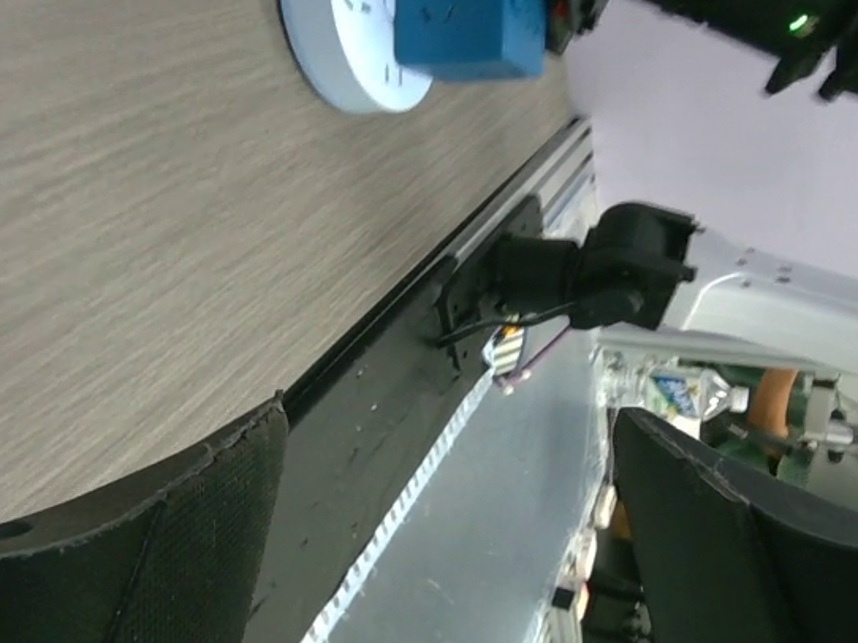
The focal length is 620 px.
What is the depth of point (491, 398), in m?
0.542
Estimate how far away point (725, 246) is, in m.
0.441
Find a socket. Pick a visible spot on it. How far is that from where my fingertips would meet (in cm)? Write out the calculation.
Where the fingertips would meet: pixel (454, 414), depth: about 14.9 cm
Socket: pixel (328, 41), depth: about 27.6 cm
Forward = object depth - fingertip depth = 27.6 - 14.9 = 12.7 cm
Right of the fingertips: about -5.9 cm
Down from the fingertips: about -15.0 cm
Straight-line distance = sqrt(forward^2 + right^2 + down^2) = sqrt(12.7^2 + (-5.9)^2 + (-15.0)^2) = 20.5 cm
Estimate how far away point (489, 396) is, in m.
0.538
